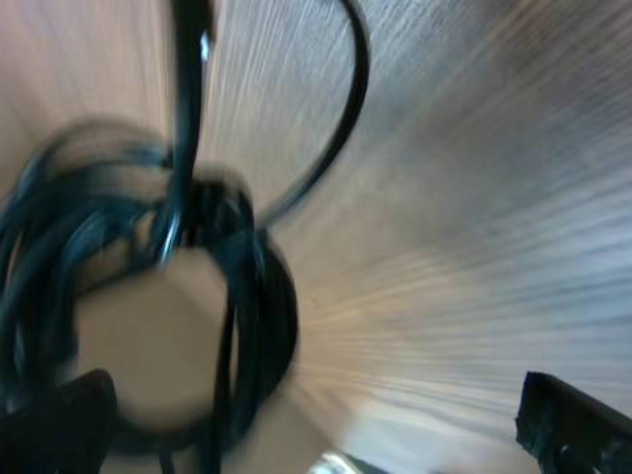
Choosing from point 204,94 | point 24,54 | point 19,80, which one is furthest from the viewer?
point 19,80

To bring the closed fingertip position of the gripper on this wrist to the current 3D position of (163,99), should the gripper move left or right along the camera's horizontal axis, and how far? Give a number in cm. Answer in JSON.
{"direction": "left", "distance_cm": 9.3}

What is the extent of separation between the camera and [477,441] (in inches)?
11.44

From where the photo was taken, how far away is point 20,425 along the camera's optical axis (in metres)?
0.067

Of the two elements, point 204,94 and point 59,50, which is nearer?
point 204,94

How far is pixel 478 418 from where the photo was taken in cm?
26.1

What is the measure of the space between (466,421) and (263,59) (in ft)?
0.828

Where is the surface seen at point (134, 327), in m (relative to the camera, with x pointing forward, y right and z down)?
(0.741, -0.312, 0.156)

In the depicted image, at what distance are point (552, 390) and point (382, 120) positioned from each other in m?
0.099

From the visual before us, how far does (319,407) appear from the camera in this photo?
615 mm

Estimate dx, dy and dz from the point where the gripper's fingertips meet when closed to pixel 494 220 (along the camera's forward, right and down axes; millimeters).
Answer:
(48, 59, -40)

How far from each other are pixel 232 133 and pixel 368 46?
0.377ft

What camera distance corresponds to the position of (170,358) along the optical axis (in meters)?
0.744

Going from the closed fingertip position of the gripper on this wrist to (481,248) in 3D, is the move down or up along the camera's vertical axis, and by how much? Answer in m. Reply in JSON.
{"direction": "up", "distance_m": 0.030}

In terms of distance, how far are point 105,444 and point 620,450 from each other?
0.316 ft

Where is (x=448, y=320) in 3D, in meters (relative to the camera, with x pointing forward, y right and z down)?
(0.208, 0.065, 0.041)

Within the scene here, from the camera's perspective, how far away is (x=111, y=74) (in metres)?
0.288

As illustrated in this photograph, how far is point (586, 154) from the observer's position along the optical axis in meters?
0.107

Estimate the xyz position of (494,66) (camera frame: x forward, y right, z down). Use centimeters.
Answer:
(10.8, 4.6, -4.4)

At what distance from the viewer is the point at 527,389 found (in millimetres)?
93

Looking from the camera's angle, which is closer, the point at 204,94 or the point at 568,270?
the point at 568,270

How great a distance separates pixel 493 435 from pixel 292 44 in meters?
0.255

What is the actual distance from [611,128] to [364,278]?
154 mm

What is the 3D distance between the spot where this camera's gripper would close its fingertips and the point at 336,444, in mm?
735

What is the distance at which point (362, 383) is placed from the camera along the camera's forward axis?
0.382 m

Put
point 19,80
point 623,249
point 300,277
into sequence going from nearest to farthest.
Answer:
1. point 623,249
2. point 300,277
3. point 19,80

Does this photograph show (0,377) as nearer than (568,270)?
Yes
